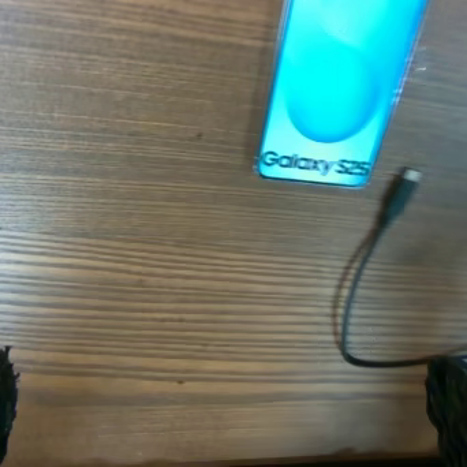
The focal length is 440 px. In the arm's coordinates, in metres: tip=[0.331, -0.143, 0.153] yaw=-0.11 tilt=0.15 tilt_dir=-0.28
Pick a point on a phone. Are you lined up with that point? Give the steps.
Phone: at (352, 18)
Spot straight below the gripper: (185, 142)
Error right in the picture ~ 0.085 m
Error up in the picture ~ 0.064 m
Picture right, in the arm's axes = (cos(yaw), sin(yaw)) = (cos(-0.11), sin(-0.11)) = (0.994, -0.110)
Picture up, in the arm's axes = (-sin(yaw), cos(yaw)) = (0.110, 0.994)
Move = error right * picture right + error up * picture up = 0.085 * (0.994, -0.110) + 0.064 * (0.110, 0.994) = (0.092, 0.054) m
New position = tip + move = (0.331, -0.143) + (0.092, 0.054) = (0.423, -0.089) m
Length of the move = sqrt(0.092**2 + 0.054**2) = 0.107 m
Lined up (within 0.02 m)? 0.107 >= 0.02, so no
